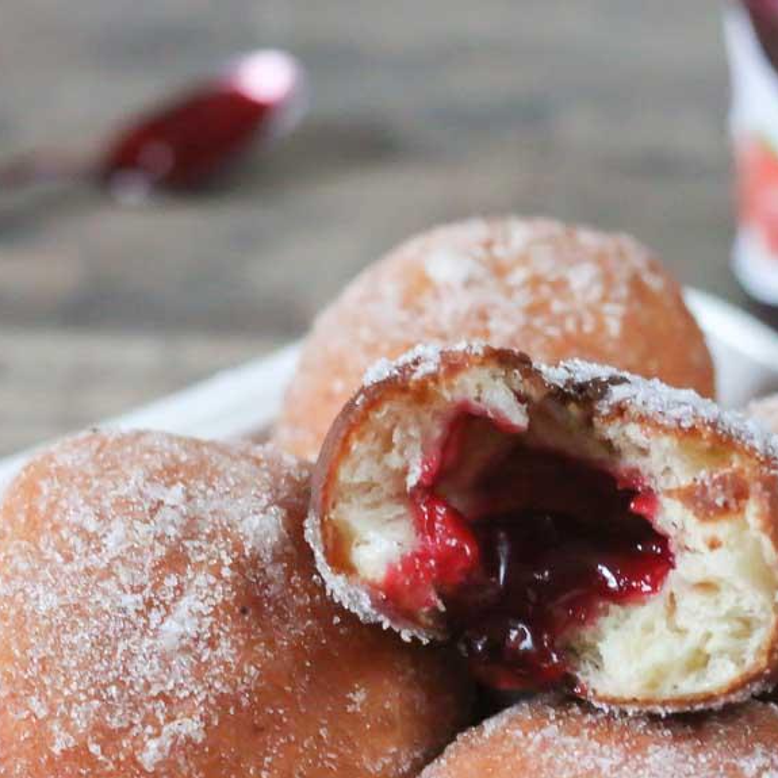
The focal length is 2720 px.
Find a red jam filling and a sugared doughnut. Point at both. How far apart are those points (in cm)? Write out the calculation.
Red jam filling: pixel (525, 550), depth ≈ 35.3 cm
Sugared doughnut: pixel (578, 527), depth ≈ 35.2 cm
Gap across the image ≈ 0.7 cm
Depth gap = 35.3 − 35.2 = 0.1 cm
Distance = √(gap across the image² + depth gap²) = √(0.7² + 0.1²) = 0.7 cm
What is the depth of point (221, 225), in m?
0.678
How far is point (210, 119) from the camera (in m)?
0.709
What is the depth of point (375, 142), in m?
0.723
